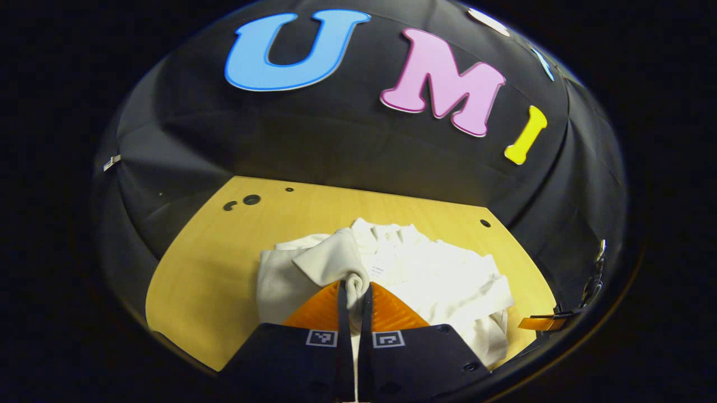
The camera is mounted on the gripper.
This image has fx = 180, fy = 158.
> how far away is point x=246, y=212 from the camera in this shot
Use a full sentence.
From the viewpoint of this photo, point x=246, y=212 is 42.0 centimetres away.
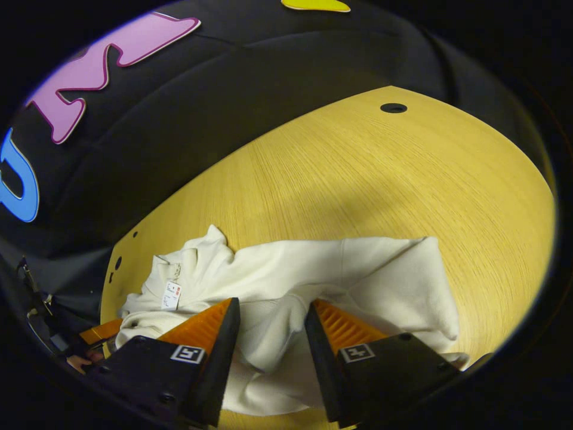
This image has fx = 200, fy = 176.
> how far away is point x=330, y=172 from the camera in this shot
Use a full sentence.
From the viewpoint of this photo, point x=330, y=172 is 25.3 centimetres away.
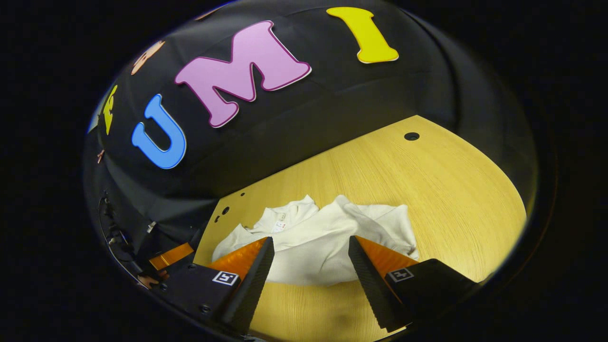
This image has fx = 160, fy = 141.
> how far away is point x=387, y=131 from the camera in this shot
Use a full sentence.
From the viewpoint of this photo, point x=387, y=131 is 50.7 centimetres away.
